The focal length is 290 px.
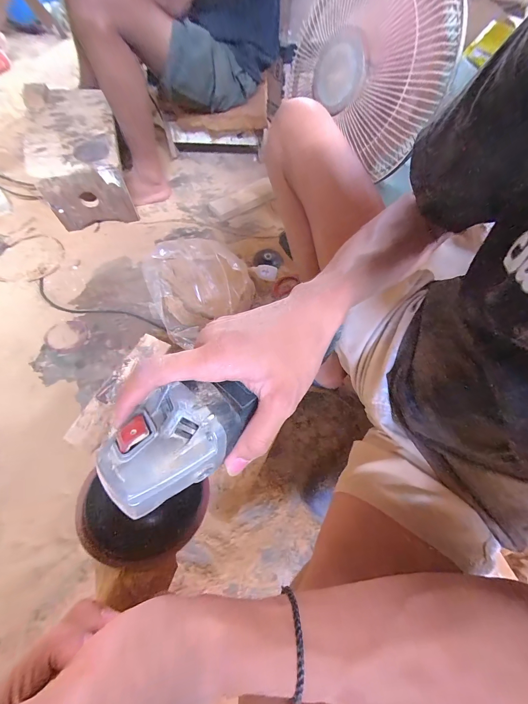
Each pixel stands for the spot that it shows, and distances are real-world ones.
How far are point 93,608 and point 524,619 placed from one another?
26.8 centimetres

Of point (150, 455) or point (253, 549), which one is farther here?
point (253, 549)

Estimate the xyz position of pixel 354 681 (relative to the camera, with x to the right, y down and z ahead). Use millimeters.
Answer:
(52, 188, 163)

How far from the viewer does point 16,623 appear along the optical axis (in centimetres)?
51.8

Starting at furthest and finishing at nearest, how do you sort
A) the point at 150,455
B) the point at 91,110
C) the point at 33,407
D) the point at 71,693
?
the point at 91,110 > the point at 33,407 > the point at 150,455 > the point at 71,693

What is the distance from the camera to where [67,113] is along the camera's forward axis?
32.96 inches

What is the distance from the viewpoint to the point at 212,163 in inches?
41.65

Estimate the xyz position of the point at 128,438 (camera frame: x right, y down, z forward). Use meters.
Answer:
(-0.086, 0.055, 0.181)

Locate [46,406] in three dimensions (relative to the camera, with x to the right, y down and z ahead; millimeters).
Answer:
(-514, 129, 675)

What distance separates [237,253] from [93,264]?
1.437 ft

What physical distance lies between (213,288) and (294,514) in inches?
23.27

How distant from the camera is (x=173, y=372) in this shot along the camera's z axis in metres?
0.189

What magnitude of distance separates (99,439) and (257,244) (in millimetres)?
717

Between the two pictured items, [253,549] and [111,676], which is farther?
[253,549]

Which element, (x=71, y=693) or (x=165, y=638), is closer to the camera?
(x=71, y=693)

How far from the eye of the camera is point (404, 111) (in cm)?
48.5

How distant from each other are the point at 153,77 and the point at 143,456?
3.358 feet

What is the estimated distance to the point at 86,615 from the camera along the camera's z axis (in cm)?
15.5

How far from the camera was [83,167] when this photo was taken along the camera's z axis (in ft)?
2.476

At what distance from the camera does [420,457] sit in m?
0.359

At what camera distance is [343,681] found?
161mm

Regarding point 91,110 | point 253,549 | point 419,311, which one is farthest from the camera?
point 91,110

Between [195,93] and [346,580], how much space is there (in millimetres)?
1177
